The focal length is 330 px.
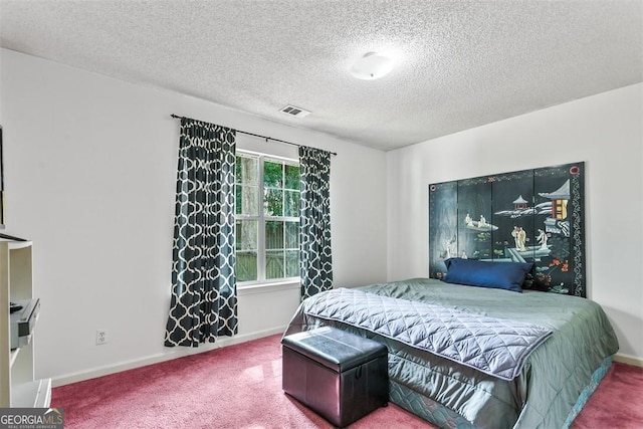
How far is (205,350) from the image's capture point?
124 inches

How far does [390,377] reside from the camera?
7.06ft

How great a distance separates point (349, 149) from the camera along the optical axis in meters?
4.55

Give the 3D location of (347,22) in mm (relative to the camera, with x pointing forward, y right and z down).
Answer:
(1990, 156, -1166)

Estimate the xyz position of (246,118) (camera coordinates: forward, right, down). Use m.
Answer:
(3.54, -0.81, -1.04)

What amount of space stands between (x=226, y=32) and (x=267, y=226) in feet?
7.02

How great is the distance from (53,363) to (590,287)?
4.57 meters

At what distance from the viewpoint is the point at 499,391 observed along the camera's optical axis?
5.35 ft

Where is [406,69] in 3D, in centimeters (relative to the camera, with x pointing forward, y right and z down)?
(256, 66, -113)

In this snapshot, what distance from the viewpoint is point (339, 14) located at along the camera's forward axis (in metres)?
1.92

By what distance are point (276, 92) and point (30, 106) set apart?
6.06 ft

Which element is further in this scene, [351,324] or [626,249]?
[626,249]

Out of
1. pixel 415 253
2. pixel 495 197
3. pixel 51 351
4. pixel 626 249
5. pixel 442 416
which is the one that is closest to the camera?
pixel 442 416

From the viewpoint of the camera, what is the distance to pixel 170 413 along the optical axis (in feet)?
6.86

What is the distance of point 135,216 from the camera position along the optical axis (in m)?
2.81

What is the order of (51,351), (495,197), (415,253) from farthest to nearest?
(415,253)
(495,197)
(51,351)

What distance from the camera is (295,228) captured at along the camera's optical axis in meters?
4.04

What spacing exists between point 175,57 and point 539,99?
3.26 metres

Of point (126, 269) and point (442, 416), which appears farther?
point (126, 269)

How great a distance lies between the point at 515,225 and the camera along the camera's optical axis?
140 inches

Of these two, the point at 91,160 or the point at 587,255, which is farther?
the point at 587,255

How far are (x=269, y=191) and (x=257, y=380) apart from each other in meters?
2.02

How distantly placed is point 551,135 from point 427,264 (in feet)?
6.77
